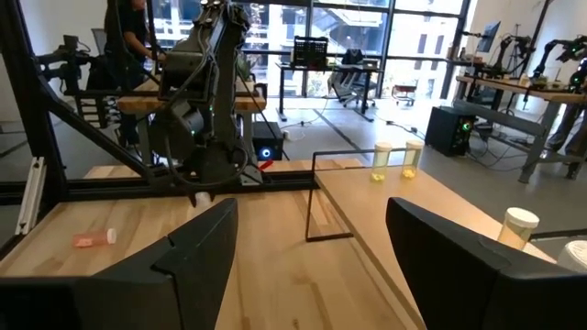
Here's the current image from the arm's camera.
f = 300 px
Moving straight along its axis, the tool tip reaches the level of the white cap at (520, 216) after 152 millimetres.
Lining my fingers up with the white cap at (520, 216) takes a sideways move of 210 millimetres right.
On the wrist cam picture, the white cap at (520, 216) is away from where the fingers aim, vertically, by 94 millimetres down.
